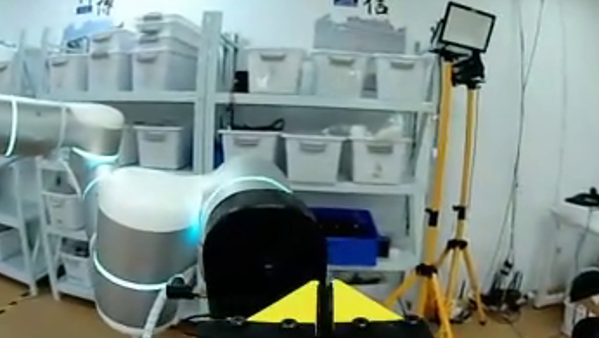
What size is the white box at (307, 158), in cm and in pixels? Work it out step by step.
True size ≈ 23.8 cm
Edge pixels: (288, 158), (339, 160)
Size in the image = √((339 − 288)² + (160 − 158)²) = 51 px
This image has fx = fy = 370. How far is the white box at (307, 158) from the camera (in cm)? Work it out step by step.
Distance = focal length × true size ÷ size in the image = 370 × 23.8 ÷ 51 = 172.7 cm
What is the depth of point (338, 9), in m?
2.276
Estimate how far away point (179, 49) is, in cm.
183.0
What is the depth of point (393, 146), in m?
1.735
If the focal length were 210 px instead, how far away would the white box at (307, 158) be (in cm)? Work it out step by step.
Distance = focal length × true size ÷ size in the image = 210 × 23.8 ÷ 51 = 98.0 cm
